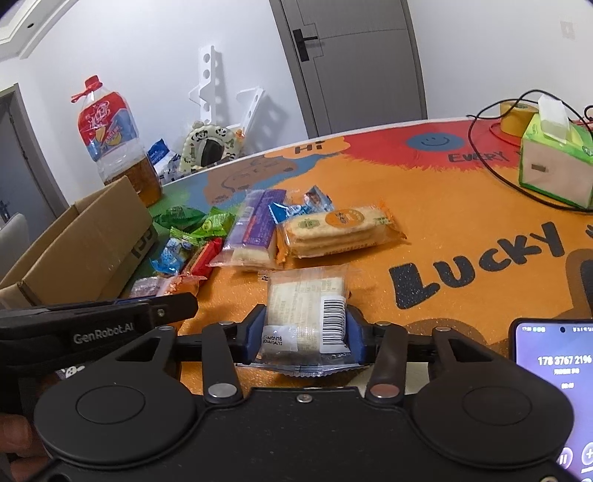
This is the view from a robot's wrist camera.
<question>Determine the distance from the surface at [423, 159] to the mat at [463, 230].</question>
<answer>~15.9 cm.</answer>
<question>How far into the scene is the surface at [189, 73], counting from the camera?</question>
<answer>~150.1 cm.</answer>
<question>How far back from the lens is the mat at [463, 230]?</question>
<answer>~21.1 cm.</answer>
